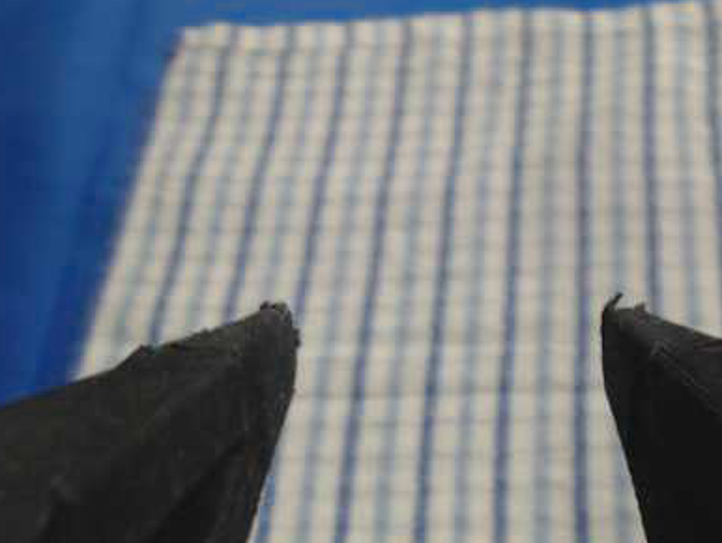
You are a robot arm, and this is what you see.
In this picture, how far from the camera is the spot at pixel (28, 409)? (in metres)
0.117 m, roughly.
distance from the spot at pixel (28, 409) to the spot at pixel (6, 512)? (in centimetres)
Around 2.5 cm.
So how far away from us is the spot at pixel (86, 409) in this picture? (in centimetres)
I'd say 11.7 cm.
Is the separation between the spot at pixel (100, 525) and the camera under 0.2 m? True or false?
true
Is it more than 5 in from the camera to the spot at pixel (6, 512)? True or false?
false
